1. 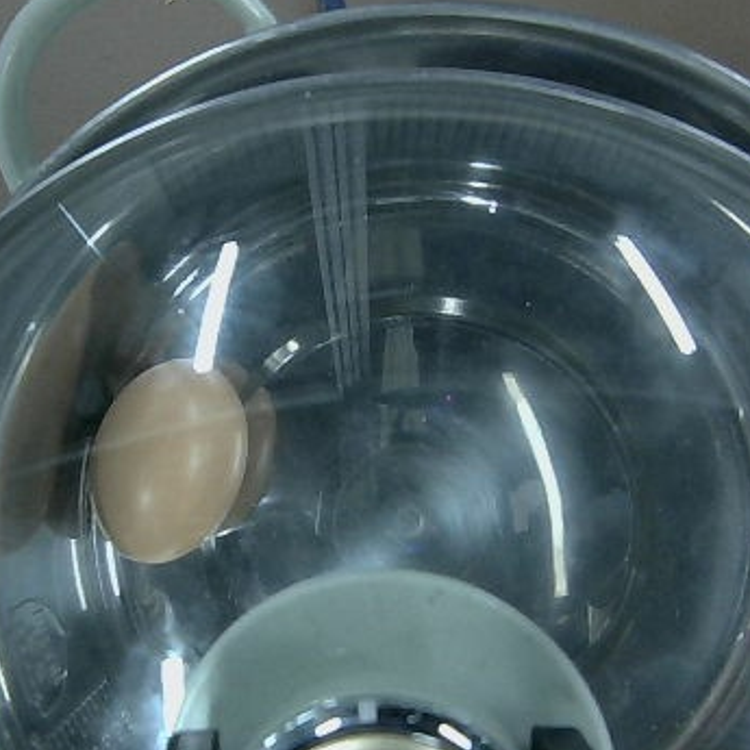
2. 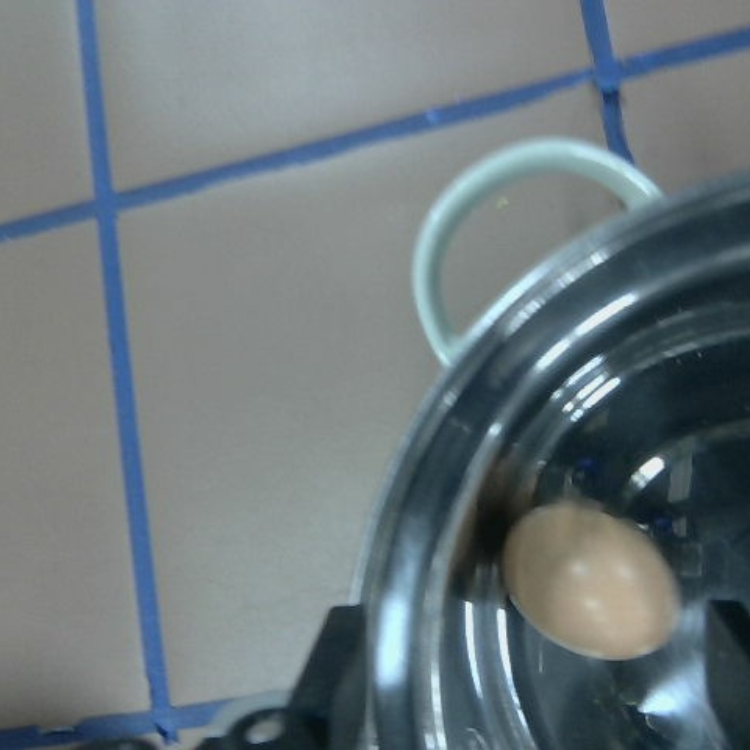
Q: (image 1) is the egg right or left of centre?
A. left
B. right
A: A.
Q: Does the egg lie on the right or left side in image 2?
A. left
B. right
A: B.
